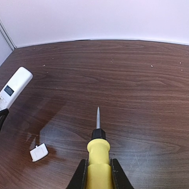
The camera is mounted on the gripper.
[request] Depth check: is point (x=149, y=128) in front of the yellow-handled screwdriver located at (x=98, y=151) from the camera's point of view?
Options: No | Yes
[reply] No
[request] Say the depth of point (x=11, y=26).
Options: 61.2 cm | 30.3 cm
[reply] 61.2 cm
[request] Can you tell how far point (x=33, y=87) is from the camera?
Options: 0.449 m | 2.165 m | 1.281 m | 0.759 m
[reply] 0.449 m
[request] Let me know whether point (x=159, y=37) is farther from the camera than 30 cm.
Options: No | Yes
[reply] Yes
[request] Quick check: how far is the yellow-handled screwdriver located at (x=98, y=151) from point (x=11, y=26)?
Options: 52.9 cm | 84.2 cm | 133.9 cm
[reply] 84.2 cm
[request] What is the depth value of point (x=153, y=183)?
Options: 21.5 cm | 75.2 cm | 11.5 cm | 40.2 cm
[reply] 21.5 cm
